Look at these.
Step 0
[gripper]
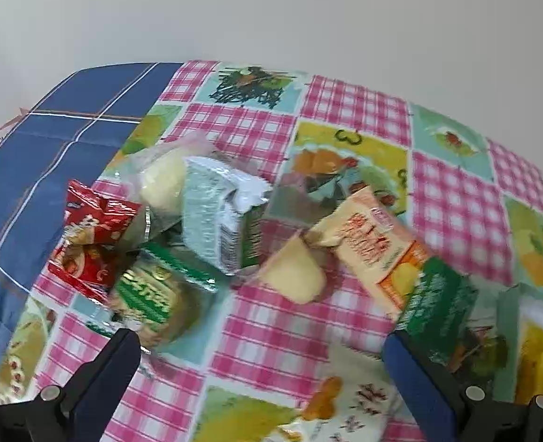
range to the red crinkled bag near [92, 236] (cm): 17
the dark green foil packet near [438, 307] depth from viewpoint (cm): 15
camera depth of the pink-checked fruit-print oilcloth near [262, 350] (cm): 17
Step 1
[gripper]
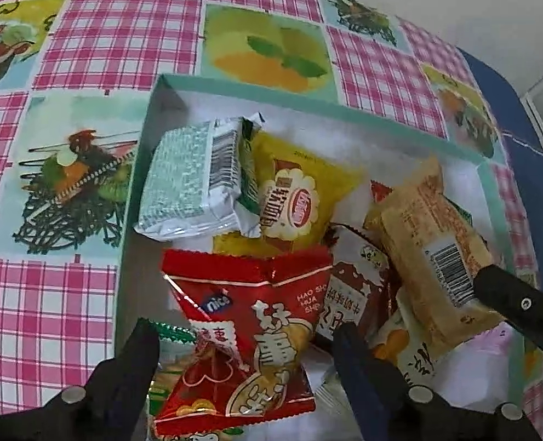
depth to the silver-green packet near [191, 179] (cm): 15
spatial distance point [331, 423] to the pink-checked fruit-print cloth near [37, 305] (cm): 18
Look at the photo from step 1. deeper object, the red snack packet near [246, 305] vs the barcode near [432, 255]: barcode
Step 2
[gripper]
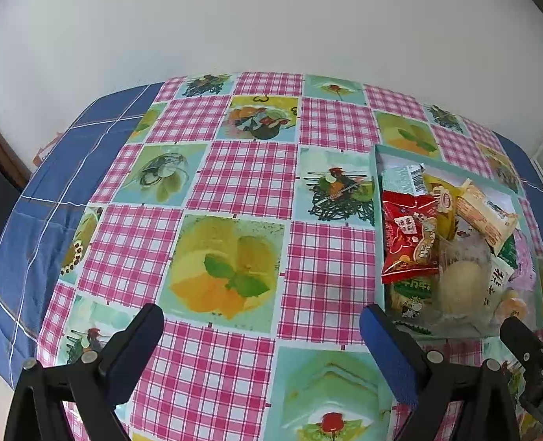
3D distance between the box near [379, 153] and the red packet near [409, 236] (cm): 16
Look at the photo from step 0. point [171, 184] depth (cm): 19
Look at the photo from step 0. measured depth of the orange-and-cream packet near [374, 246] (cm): 18
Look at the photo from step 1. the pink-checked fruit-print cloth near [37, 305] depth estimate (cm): 14
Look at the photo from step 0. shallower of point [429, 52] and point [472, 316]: point [472, 316]
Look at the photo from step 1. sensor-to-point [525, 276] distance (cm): 29
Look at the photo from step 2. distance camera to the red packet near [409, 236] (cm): 18
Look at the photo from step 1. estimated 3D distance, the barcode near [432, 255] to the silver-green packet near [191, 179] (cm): 13
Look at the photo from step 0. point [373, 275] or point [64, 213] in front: point [373, 275]
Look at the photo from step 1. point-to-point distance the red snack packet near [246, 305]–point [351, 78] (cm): 24
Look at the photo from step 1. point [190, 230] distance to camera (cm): 15
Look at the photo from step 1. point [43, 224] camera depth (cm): 16
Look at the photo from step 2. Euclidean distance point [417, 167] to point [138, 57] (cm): 62
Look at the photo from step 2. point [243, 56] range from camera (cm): 41
